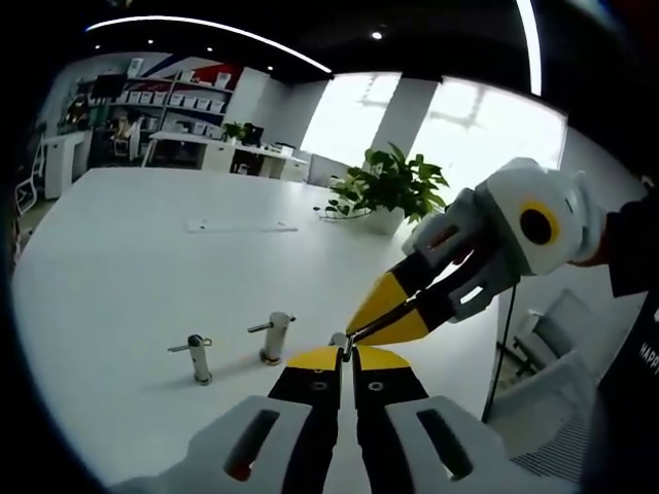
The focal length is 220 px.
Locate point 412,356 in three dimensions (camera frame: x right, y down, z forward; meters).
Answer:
(0.107, 0.164, 0.296)

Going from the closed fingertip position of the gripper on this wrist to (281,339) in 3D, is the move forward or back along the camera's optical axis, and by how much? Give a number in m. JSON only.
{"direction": "forward", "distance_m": 0.080}

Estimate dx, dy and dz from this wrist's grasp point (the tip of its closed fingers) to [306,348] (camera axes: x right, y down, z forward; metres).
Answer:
(-0.049, 0.062, 0.132)

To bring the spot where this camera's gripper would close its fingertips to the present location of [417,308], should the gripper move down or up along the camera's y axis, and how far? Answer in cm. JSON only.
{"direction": "up", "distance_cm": 2.2}

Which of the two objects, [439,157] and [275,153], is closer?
[439,157]

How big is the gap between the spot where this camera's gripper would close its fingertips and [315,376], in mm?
40

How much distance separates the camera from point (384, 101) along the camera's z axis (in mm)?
2782

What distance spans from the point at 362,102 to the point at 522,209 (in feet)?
12.718

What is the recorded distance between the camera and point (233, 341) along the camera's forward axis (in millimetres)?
210

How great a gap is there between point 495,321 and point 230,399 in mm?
691

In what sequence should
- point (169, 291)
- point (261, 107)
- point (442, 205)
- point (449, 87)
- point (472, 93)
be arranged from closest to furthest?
point (169, 291)
point (442, 205)
point (472, 93)
point (449, 87)
point (261, 107)

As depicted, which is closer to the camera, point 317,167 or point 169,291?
point 169,291

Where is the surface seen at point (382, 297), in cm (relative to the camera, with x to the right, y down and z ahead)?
(2.4, 2.9, 13.1)

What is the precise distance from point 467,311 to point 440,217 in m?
0.068

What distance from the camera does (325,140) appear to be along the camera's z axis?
3.622 metres

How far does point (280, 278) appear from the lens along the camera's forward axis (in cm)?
35.7

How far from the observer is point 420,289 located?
0.135 meters

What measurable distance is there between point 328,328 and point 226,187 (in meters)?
0.648

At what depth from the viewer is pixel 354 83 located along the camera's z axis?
3.160 meters

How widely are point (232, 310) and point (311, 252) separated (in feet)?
0.849

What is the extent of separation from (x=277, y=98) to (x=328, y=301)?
593.8 centimetres

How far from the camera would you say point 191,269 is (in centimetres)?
27.6

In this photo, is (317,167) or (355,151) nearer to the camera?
(317,167)

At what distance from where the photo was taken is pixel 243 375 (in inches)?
7.05

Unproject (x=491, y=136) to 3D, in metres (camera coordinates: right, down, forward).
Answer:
(1.694, -1.304, 1.803)

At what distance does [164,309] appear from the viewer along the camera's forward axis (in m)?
0.193

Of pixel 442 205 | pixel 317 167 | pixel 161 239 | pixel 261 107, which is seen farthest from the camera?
pixel 261 107
